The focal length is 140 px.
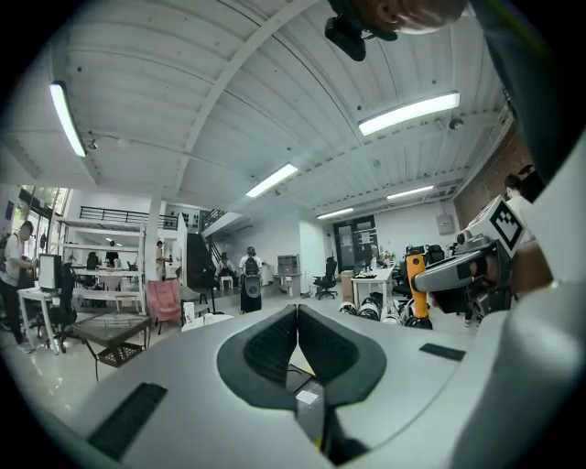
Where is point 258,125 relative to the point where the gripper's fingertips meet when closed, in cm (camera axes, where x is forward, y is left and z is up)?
(139.9, 50.0, 151.0)

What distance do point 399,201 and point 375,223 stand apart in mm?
1214

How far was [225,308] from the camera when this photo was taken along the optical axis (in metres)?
3.057

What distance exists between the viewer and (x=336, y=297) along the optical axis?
11.936 feet

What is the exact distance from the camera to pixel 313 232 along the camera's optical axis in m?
4.780

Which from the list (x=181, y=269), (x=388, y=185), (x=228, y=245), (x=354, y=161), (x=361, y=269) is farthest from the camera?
(x=228, y=245)

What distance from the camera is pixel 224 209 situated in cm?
360.1

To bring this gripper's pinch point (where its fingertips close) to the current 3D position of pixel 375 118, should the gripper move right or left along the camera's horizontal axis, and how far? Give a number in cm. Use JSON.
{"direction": "right", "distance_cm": 83.3}

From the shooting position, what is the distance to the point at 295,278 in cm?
412.2

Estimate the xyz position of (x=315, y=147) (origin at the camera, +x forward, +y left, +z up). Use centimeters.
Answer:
(201.2, -31.2, 143.5)

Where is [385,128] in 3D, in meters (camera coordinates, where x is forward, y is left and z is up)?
(1.571, -1.362, 1.640)

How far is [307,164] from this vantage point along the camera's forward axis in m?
2.420

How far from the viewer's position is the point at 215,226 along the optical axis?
5.509 m

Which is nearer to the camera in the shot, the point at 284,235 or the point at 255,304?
the point at 255,304

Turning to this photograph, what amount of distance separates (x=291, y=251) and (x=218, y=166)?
315.3cm

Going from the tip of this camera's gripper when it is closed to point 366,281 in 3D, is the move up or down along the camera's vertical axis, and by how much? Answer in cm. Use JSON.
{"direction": "down", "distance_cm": 69.1}

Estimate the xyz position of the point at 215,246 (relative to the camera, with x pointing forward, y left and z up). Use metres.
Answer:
(5.916, 3.740, -0.484)

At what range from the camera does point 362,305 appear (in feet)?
6.675

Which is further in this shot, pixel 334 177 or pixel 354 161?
pixel 334 177

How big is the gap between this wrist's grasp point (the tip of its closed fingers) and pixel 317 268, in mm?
4736

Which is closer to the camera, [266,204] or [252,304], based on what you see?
[252,304]

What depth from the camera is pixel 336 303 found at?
3.156 metres

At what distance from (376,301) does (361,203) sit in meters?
3.327

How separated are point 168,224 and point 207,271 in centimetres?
720.0

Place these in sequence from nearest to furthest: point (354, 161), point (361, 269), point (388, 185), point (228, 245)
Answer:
point (354, 161) → point (361, 269) → point (388, 185) → point (228, 245)

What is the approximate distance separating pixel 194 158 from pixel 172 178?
121.1 cm

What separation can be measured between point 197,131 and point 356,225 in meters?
5.468
